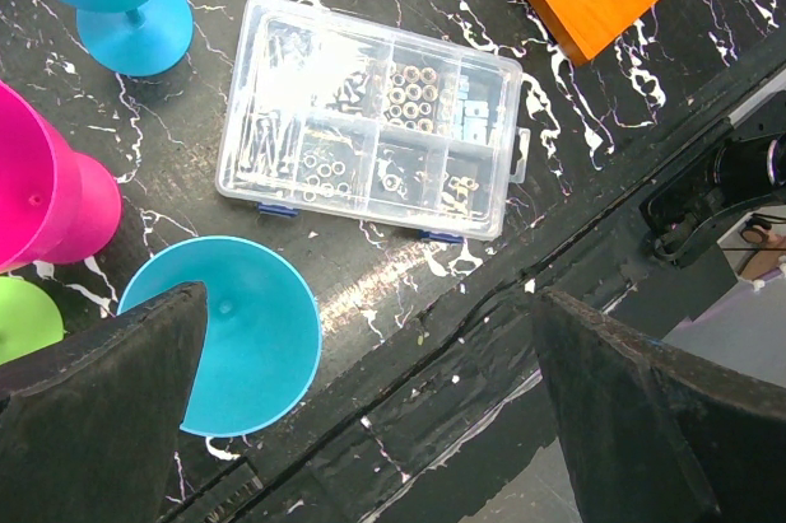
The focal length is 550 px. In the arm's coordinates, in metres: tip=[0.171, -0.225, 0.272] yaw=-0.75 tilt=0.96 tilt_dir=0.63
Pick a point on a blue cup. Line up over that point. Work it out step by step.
Blue cup: pixel (264, 331)
Where the gripper would land: (313, 285)
Gap right in the image ≈ -0.017 m
Gap up in the image ≈ -0.026 m
Image right, in the arm's axes = (cos(yaw), sin(yaw)) = (cos(-0.75), sin(-0.75)) = (0.732, -0.682)
Image up, in the arm's axes = (-sin(yaw), cos(yaw)) = (0.682, 0.732)
Move = gap right × image right + gap up × image up = -0.017 × (0.732, -0.682) + (-0.026) × (0.682, 0.732) = (-0.030, -0.007) m
Goal = tip + move = (0.171, -0.225) + (-0.030, -0.007) = (0.141, -0.232) m
Distance to move = √((-0.030)² + (-0.007)²) = 0.031 m
Lined up to begin with (within 0.02 m)? 0.031 ≥ 0.02, so no
